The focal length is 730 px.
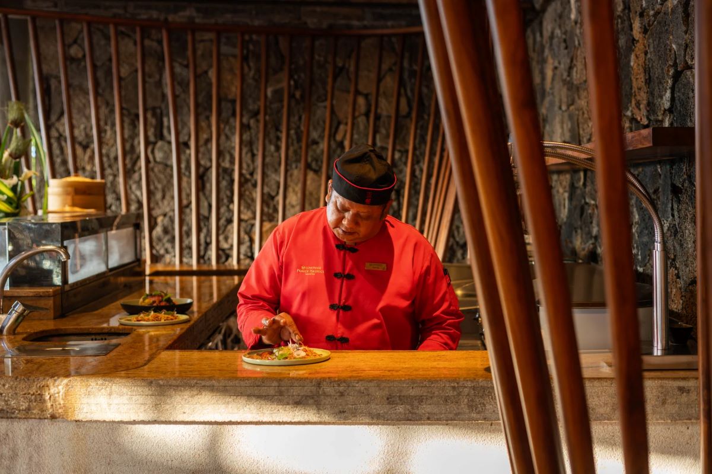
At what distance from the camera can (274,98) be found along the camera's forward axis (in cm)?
583

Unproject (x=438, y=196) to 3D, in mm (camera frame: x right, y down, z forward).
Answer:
(541, -266, 4777)

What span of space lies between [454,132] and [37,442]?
6.04 ft

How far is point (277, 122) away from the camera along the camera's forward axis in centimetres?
582

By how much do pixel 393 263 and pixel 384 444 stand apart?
0.89 meters

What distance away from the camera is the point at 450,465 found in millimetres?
1924

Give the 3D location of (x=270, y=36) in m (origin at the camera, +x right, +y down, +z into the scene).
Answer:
(-0.68, -1.60, 5.84)

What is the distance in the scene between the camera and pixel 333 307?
2.62 metres

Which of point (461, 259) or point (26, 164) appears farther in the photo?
point (461, 259)

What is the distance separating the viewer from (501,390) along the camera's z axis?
508 millimetres

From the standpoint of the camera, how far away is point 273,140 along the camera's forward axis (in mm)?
5793

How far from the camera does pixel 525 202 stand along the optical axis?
1.40 ft

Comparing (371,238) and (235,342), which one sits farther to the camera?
(235,342)

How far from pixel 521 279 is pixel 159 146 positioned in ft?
18.9

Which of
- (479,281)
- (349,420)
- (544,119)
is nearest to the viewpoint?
(479,281)

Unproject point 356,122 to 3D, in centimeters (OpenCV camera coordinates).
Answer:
(0, -92, 588)

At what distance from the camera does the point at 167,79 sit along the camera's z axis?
4570 millimetres

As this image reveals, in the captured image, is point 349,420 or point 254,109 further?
point 254,109

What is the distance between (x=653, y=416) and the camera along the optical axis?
185cm

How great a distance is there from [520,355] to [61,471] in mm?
1828

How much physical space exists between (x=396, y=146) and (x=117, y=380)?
4193mm

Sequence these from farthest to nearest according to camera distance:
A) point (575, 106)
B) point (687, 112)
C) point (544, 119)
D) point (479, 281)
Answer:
1. point (544, 119)
2. point (575, 106)
3. point (687, 112)
4. point (479, 281)

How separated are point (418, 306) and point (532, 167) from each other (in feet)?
7.64
